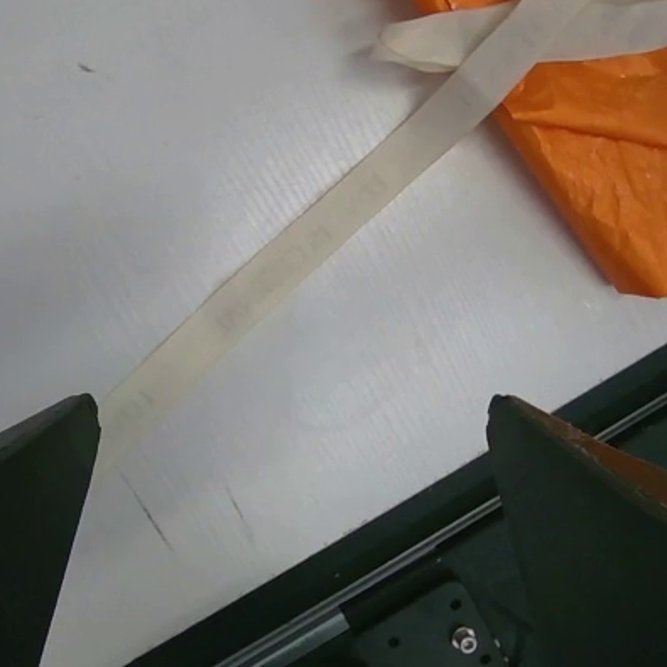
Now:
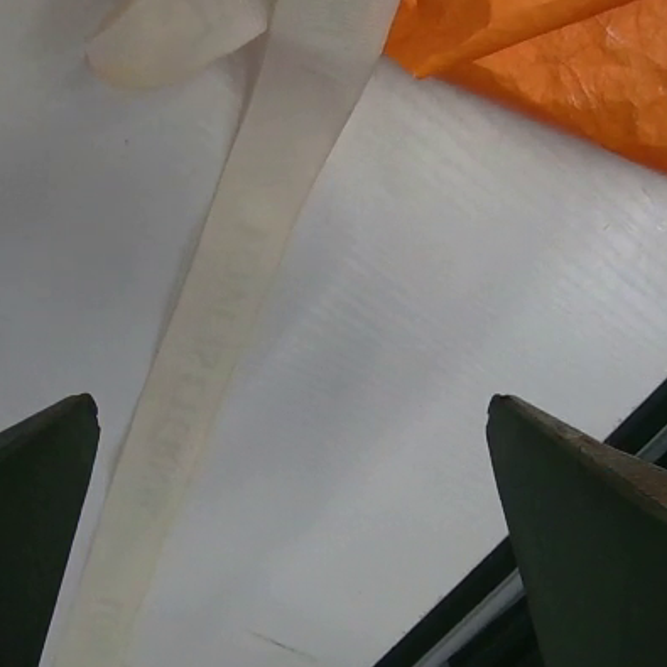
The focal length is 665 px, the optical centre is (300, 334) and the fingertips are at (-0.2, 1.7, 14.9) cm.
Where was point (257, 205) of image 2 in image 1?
[389, 169]
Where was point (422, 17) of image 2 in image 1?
[524, 94]
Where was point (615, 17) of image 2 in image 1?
[598, 143]
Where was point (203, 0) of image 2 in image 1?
[441, 35]
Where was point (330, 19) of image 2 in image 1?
[487, 76]
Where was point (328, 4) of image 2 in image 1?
[490, 68]
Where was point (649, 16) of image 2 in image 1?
[613, 151]
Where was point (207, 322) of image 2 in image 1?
[331, 217]
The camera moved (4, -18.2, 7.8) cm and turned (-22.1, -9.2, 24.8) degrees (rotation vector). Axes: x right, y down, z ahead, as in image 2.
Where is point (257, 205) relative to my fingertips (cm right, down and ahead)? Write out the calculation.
In image 1: (389, 169)
Lens distortion: small
With the camera's turn undone = (389, 169) rotated by (22.1, 9.2, -24.8) degrees = (368, -208)
Parallax in y = -208 - 205 = -413 px
Pixels from centre = -208 - 334 = -542 px
Depth = (focal length * move down - pixels from centre * move ahead) / parallax = (665 * (-18.2) - (-542) * 7.8) / (-413) = (-12103 - (-4227.6)) / (-413) = -7875.4 / (-413) = 19.1 cm
Right of the camera = (x - centre x) * depth / focal length = (257 - 300) * 19.1 / 665 = -1.2 cm
Down from the camera = (y - centre y) * depth / focal length = (205 - 334) * 19.1 / 665 = -3.7 cm
Offset = (right, down, depth) - fingertips = (-1.2, -3.7, 19.1) - (-0.2, 1.7, 14.9) = (-1.0, -5.4, 4.2) cm
Would closing now pinch that exact spot? no
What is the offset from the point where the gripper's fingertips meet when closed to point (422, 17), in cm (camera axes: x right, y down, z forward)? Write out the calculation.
In image 1: (524, 94)
Lens distortion: small
With the camera's turn undone = (524, 94) rotated by (22.1, 9.2, -24.8) degrees = (498, -430)
Parallax in y = -430 - 17 = -447 px
Pixels from centre = -430 - 334 = -764 px
Depth = (focal length * move down - pixels from centre * move ahead) / parallax = (665 * (-18.2) - (-764) * 7.8) / (-447) = (-12103 - (-5959.2)) / (-447) = -6143.8 / (-447) = 13.7 cm
Right of the camera = (x - centre x) * depth / focal length = (422 - 300) * 13.7 / 665 = 2.5 cm
Down from the camera = (y - centre y) * depth / focal length = (17 - 334) * 13.7 / 665 = -6.5 cm
Offset = (right, down, depth) - fingertips = (2.5, -6.5, 13.7) - (-0.2, 1.7, 14.9) = (2.7, -8.2, -1.2) cm
Would closing now pinch that exact spot? no
